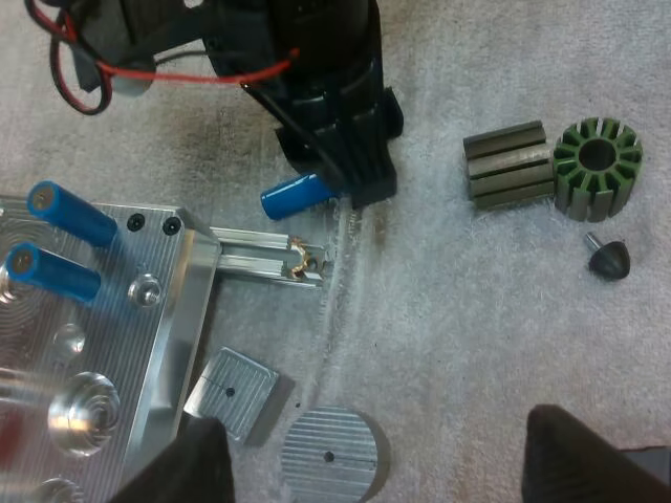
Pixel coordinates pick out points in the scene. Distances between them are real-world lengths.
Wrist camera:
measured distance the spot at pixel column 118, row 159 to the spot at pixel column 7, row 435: 19.0 cm
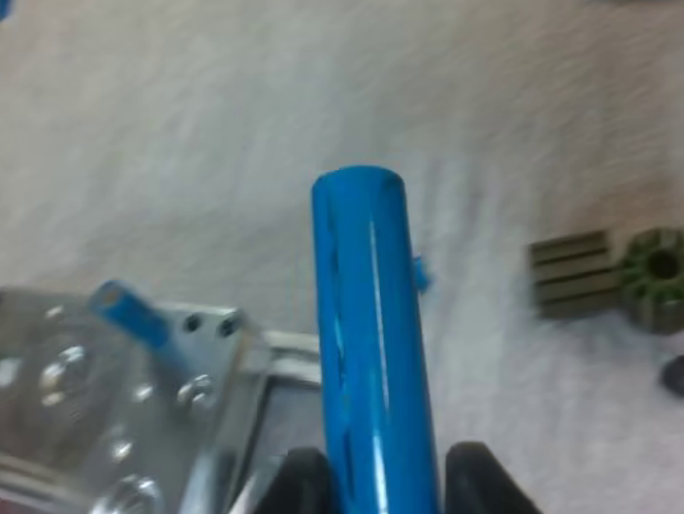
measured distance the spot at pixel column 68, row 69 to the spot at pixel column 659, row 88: 45.2 cm
